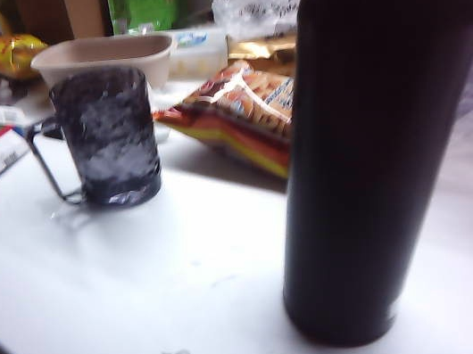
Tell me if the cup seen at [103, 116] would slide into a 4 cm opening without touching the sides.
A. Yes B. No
B
